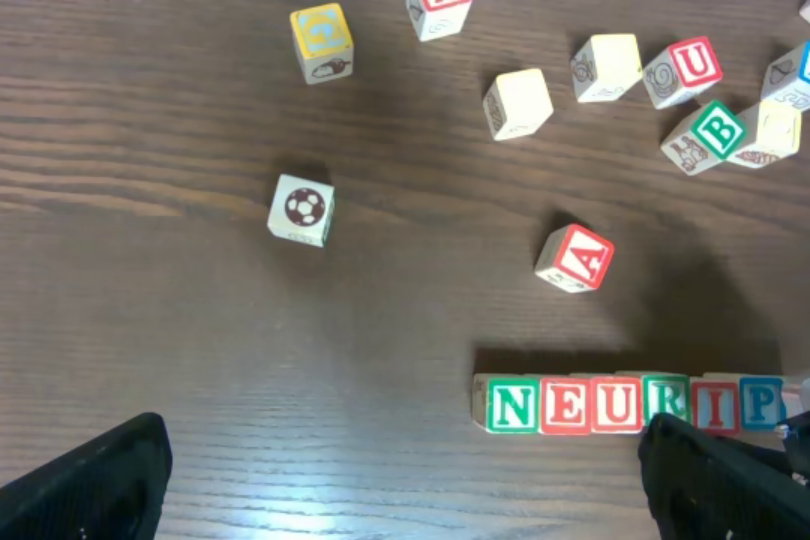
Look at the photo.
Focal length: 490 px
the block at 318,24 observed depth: 27.8cm
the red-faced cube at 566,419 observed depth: 26.6cm
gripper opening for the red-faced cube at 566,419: 2.6cm
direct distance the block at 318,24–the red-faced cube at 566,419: 26.2cm
